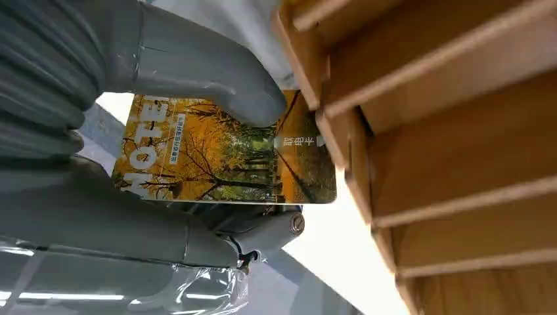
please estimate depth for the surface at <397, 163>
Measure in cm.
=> Seen from the camera, the surface at <397, 163> lies at a depth of 13.7 centimeters.
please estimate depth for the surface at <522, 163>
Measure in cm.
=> Seen from the camera, the surface at <522, 163> lies at a depth of 9.8 centimeters.
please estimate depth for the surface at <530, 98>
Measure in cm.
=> Seen from the camera, the surface at <530, 98> lies at a depth of 11.3 centimeters.
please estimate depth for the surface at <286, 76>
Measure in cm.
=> Seen from the camera, the surface at <286, 76> lies at a depth of 16.8 centimeters.
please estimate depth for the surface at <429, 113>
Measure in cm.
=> Seen from the camera, the surface at <429, 113> lies at a depth of 14.3 centimeters.
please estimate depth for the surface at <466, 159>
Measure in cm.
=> Seen from the camera, the surface at <466, 159> lies at a depth of 11.4 centimeters.
